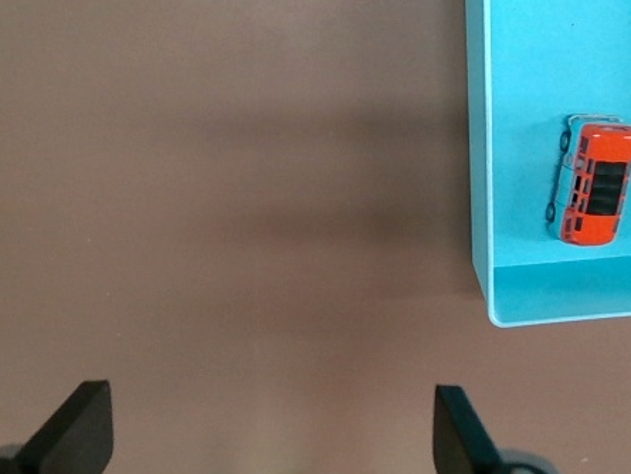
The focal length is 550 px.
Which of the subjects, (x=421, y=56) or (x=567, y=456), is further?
(x=567, y=456)

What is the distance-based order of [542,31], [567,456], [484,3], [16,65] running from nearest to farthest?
[484,3] < [542,31] < [16,65] < [567,456]

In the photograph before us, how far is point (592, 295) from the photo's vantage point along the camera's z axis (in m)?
0.505

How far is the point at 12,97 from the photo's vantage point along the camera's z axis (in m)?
0.537

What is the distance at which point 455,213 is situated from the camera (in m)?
0.562

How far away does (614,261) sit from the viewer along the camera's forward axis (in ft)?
1.823

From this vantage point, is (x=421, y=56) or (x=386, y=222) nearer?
(x=421, y=56)

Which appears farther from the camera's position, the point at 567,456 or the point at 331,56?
the point at 567,456

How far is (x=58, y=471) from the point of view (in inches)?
4.82

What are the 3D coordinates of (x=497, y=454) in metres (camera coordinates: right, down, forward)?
(0.039, 0.046, 0.120)

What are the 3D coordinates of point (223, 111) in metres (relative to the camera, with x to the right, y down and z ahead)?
(-0.091, -0.124, 0.534)

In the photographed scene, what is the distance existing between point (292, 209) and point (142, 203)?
0.517 feet

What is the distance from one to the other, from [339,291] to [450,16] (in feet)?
0.982

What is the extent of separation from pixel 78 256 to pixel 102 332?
0.313 feet

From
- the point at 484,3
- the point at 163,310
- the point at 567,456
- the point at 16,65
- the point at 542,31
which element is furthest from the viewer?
the point at 567,456

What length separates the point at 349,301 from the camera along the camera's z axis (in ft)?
1.979

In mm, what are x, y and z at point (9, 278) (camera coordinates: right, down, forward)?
(-341, 46, 610)

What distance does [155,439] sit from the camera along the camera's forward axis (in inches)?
26.80

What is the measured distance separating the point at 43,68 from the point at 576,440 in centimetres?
71.3

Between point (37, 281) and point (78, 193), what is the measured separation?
0.119 m

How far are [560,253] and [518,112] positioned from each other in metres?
0.156

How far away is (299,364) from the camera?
63.4cm

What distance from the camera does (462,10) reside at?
1.614ft
